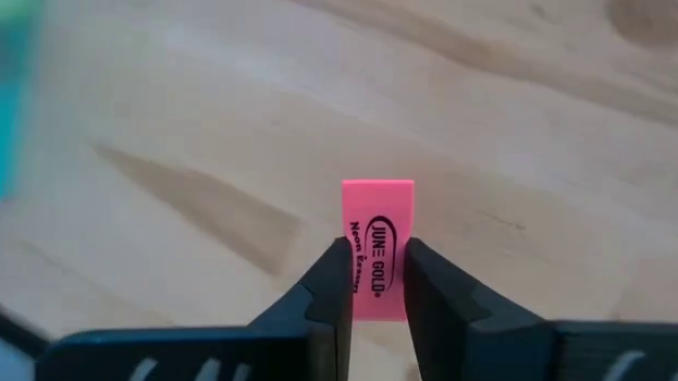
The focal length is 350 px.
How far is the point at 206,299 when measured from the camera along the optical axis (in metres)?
0.17

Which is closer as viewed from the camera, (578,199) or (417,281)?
(417,281)

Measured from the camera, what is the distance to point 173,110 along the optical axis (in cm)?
16.1

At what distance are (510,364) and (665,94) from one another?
0.12 m

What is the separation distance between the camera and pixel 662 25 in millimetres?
111

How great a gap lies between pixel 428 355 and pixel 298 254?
86 mm

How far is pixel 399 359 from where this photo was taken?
15.0cm

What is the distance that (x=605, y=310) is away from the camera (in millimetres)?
127

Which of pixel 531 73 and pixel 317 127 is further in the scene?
pixel 317 127

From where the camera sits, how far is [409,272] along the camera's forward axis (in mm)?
90

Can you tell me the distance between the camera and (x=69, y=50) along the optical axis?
170 mm

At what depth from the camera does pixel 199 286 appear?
0.17m

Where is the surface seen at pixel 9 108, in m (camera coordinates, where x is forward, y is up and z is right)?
(0.183, 0.042, -0.168)

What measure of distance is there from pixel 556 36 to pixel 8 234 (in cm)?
28.2

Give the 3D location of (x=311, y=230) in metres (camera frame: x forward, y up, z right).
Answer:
(0.152, -0.017, -0.011)

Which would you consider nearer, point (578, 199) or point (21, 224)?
point (578, 199)

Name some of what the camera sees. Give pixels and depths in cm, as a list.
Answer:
- pink eraser (377, 247): 9.8 cm

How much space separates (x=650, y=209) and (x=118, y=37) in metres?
0.23
